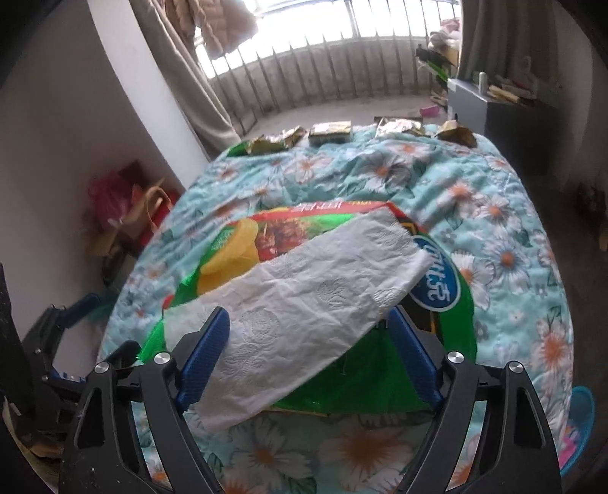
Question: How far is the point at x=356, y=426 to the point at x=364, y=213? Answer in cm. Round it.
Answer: They're about 15 centimetres apart.

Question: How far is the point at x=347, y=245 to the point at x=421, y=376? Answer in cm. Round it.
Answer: They're about 9 centimetres apart.

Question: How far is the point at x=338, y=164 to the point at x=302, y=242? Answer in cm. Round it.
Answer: They're about 20 centimetres apart.

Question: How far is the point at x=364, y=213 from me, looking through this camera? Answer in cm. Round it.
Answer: Looks like 16 centimetres.

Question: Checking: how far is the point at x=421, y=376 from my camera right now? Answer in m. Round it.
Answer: It's roughly 0.07 metres from the lens.

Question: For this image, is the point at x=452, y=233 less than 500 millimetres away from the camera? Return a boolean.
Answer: true

